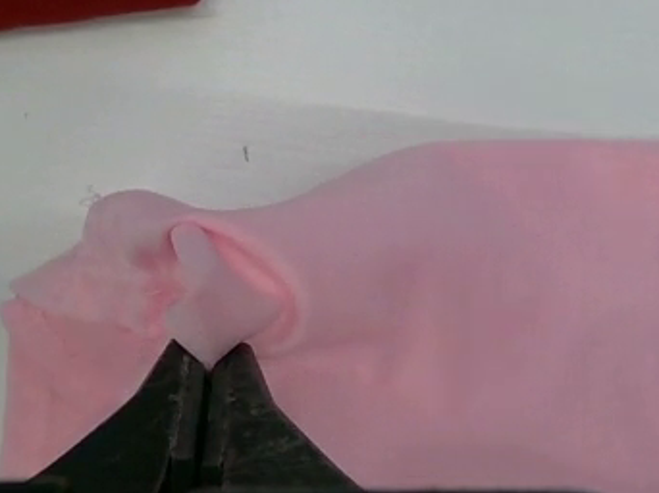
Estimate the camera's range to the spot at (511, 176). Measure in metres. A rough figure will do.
0.28
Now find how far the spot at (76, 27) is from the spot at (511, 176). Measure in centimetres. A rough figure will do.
18
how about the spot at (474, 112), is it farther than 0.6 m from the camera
No.
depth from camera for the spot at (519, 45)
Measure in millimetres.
296
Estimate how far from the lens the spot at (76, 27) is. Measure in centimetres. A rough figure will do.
30
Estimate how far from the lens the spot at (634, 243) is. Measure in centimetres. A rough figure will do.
28
